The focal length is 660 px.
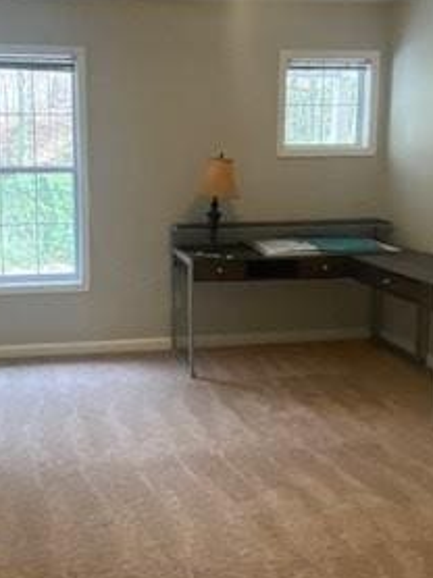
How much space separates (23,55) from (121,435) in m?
2.46

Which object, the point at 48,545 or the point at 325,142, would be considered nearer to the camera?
the point at 48,545

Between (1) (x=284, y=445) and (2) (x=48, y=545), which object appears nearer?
(2) (x=48, y=545)

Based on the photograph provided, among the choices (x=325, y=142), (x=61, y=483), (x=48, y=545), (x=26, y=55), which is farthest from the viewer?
(x=325, y=142)

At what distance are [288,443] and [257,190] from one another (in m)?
1.98

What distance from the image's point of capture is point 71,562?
7.54 ft

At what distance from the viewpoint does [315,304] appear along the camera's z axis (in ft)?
15.9

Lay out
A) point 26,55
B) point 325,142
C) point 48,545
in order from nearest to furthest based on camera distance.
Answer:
point 48,545 < point 26,55 < point 325,142

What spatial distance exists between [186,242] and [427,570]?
260cm

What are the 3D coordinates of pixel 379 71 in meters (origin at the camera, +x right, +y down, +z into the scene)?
(1.14, -1.55, 4.68)

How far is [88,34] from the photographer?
4082mm

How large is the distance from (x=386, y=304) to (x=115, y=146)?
7.24 ft

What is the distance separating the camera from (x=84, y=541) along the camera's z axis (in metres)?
2.41

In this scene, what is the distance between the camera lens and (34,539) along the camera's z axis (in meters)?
2.41

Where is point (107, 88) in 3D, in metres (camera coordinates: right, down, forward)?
(-0.73, -1.33, 4.18)

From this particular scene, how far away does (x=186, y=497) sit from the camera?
8.99 feet

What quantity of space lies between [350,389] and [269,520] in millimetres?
1511

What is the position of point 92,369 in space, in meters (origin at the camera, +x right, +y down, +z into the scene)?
(-0.80, 0.50, 4.20)

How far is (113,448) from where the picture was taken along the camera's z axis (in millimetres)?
3146

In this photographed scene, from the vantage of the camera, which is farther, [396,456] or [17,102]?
[17,102]

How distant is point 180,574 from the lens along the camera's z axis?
226 cm

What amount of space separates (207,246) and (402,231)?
138 centimetres

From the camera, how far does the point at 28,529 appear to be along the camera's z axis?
8.12 feet
